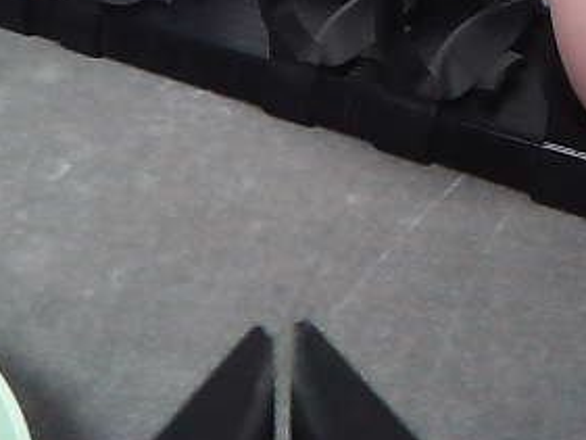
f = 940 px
Between the point at x=42, y=357 and the point at x=194, y=192, the greater distance from the camera belongs to the point at x=194, y=192.
The direct distance between the point at x=194, y=192 and the point at x=459, y=199 works out to 9.9 centimetres.
The distance from the camera to the point at x=357, y=96 is 37.0 centimetres.
The point at x=459, y=199 appears at a camera distance of 35.0 centimetres.
